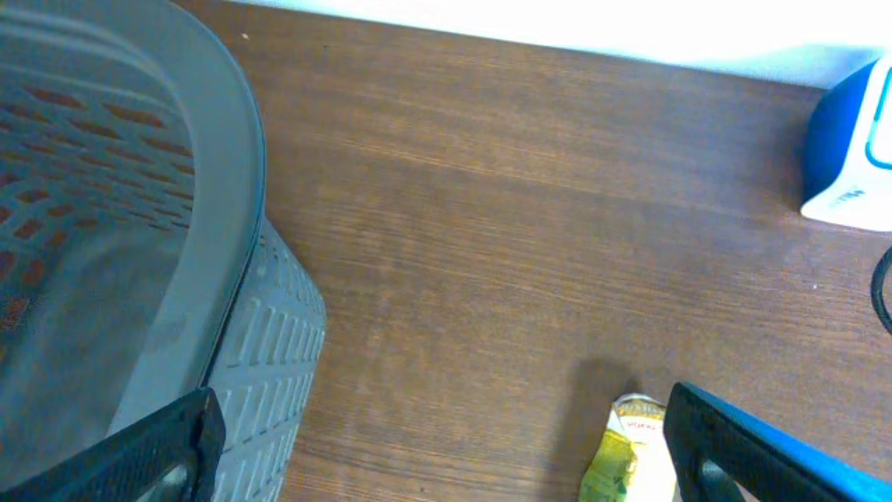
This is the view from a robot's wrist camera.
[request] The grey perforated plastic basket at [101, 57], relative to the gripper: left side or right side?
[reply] left
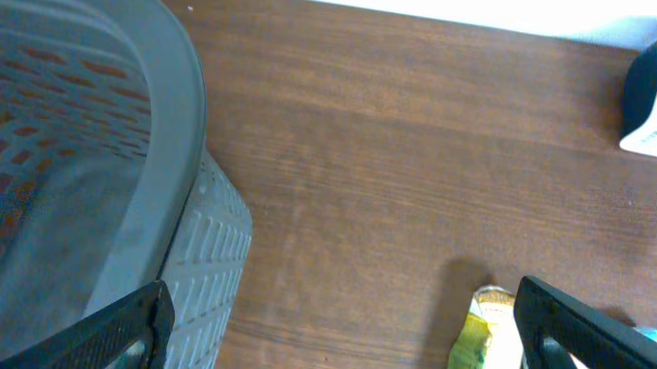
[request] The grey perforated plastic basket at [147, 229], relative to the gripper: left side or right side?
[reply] left
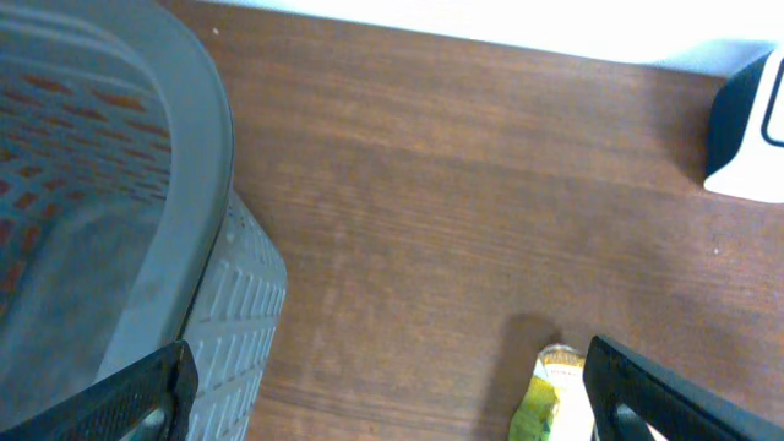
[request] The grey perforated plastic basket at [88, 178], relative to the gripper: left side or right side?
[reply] left
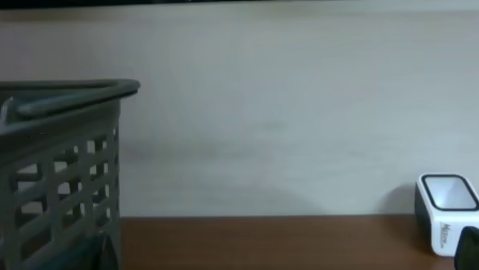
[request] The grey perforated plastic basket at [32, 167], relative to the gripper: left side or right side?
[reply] left
